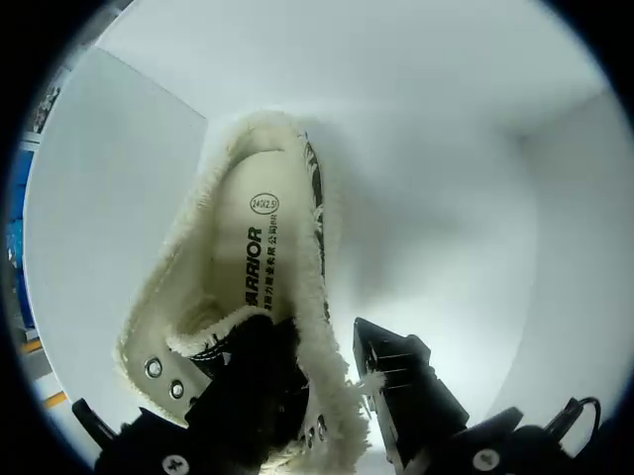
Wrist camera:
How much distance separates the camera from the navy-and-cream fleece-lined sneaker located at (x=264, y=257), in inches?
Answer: 4.0 in.
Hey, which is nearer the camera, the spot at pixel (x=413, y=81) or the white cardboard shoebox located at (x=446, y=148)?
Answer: The spot at pixel (x=413, y=81).
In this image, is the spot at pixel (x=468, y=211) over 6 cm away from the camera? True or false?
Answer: True.
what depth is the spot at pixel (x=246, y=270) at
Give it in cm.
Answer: 10.2 cm.
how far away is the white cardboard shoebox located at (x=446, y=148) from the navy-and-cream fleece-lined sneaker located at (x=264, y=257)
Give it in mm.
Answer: 138 mm.
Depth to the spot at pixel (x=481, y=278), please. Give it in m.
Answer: 0.117 m.
